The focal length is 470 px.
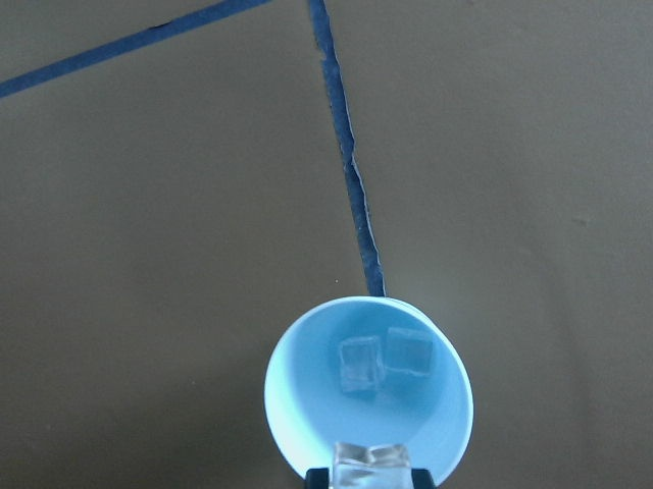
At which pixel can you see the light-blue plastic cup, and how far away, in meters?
(296, 408), 0.215 meters

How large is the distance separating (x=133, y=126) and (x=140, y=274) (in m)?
0.090

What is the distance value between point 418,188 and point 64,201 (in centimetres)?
21.9

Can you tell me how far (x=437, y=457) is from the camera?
0.196m

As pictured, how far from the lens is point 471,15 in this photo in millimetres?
242

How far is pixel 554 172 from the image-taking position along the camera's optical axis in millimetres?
234

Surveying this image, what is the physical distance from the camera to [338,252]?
0.258 meters

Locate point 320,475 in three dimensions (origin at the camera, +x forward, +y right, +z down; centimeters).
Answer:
(15.0, -0.2, 7.4)

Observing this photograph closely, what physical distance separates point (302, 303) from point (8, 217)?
0.205m

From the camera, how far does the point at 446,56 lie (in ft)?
0.804

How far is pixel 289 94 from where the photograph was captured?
0.264 meters

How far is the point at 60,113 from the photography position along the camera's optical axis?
29.8 cm

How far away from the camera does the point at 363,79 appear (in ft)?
0.836

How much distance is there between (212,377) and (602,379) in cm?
20.6

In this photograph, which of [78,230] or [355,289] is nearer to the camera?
[355,289]

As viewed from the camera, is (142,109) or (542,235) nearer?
(542,235)

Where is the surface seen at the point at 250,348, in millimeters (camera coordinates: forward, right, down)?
(270, -44, 61)

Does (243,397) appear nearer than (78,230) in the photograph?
Yes
